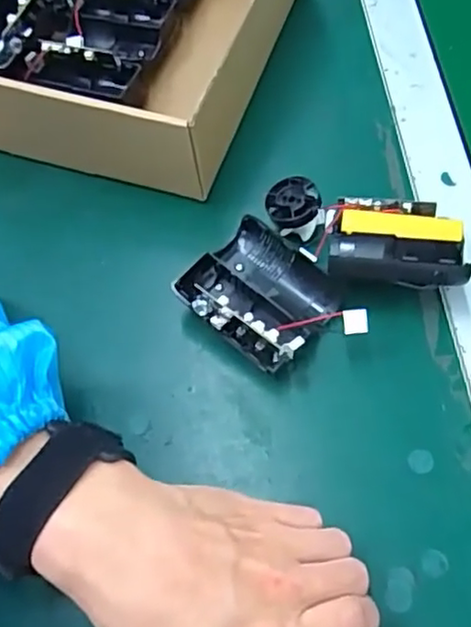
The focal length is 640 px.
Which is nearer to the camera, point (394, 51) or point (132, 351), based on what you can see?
point (132, 351)

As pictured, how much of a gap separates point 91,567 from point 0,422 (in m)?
0.067

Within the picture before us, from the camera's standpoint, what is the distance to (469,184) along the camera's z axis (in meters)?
0.416

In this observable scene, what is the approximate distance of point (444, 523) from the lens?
330mm

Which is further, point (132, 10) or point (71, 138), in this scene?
point (132, 10)

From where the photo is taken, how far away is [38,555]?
24.7cm

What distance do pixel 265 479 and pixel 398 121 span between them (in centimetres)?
26.7

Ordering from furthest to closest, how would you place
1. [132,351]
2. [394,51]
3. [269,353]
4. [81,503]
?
[394,51]
[132,351]
[269,353]
[81,503]

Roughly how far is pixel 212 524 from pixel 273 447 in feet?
0.298

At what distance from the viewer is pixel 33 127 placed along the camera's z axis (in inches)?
16.51

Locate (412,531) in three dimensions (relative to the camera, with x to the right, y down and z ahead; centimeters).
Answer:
(9.2, 11.3, 33.0)

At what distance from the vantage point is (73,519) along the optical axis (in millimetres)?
248

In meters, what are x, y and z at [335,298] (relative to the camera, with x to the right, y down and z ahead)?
(0.061, -0.009, 0.381)

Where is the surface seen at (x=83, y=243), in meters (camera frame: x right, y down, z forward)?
(-0.099, -0.046, 0.428)

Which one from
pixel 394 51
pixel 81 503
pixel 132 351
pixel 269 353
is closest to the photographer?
pixel 81 503

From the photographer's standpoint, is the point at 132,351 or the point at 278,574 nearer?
the point at 278,574

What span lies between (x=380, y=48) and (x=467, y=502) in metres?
0.337

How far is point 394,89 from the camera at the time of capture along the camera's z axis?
1.518ft

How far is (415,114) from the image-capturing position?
1.473 ft

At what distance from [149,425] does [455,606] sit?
0.600 feet

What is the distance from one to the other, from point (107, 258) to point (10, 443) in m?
0.182

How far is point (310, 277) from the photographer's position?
381 mm

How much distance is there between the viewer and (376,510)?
1.104 feet
